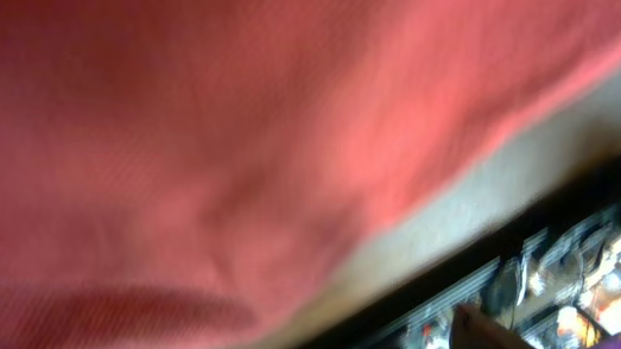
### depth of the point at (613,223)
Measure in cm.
30.0

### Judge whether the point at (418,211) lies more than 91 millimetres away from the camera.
yes

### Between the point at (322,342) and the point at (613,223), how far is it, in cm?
24.9

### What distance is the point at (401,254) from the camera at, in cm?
22.2

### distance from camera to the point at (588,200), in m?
0.287

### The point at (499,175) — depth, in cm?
20.3

